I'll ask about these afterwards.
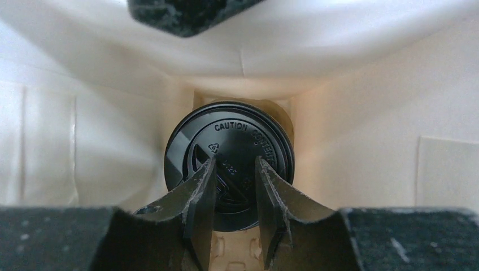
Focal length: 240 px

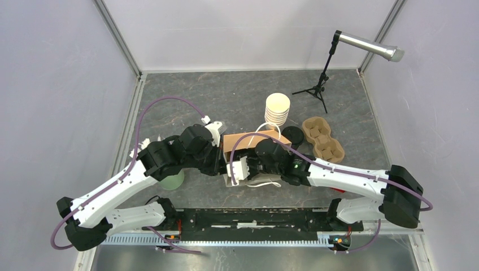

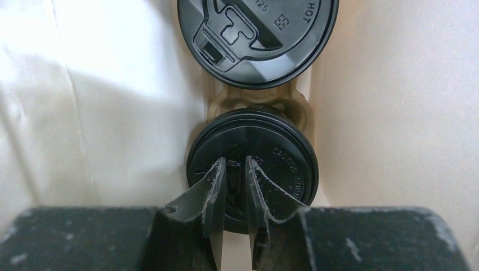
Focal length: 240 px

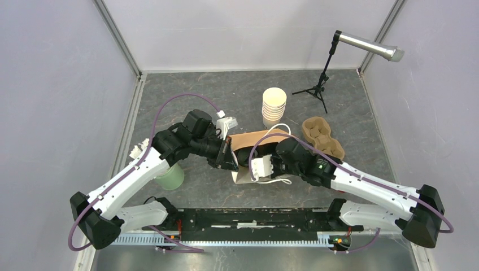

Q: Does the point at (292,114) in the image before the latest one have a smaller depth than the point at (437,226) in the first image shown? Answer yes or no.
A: no
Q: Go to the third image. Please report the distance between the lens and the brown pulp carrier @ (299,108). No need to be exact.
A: 8 in
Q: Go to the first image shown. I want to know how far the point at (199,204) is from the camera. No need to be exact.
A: 3 in
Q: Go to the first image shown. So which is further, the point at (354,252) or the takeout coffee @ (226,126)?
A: the takeout coffee @ (226,126)
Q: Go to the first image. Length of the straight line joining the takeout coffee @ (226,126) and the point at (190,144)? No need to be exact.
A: 1 in
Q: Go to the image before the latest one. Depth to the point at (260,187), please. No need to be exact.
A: 4 in
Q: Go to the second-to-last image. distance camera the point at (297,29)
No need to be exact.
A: 5 in
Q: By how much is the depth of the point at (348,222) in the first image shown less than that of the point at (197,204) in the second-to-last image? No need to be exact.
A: 2 in
